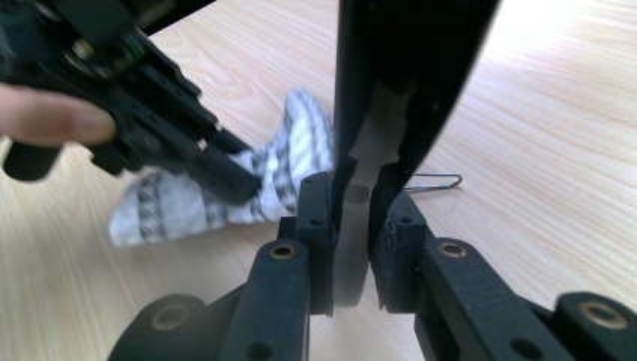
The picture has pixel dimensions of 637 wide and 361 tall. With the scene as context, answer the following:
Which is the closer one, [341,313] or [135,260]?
[341,313]

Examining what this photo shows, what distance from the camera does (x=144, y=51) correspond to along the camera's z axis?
17.4 centimetres

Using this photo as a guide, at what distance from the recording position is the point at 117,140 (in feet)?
0.479

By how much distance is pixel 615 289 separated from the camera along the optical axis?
16.4 cm

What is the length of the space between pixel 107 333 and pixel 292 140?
0.164 meters

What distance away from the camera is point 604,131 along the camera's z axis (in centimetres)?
22.0

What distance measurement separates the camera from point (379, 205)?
0.076 metres

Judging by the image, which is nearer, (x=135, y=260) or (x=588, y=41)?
(x=135, y=260)

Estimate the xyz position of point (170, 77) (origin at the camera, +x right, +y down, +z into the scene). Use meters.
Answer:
(-0.085, -0.059, 0.188)

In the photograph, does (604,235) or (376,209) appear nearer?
(376,209)

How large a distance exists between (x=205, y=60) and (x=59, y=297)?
10.65 inches

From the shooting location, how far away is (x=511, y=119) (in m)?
0.242

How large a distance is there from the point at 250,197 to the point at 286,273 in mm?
128

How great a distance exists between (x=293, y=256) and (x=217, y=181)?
11.9 cm

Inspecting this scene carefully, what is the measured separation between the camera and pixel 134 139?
0.475ft

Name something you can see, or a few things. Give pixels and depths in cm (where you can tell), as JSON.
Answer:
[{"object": "cloth", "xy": [188, 199], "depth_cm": 19.1}, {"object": "tray", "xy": [412, 68], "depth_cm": 4.8}, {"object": "small wire clip", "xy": [434, 181]}]

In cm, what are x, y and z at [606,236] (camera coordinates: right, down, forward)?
(16.0, 3.1, 17.9)

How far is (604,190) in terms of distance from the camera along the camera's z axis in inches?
7.70
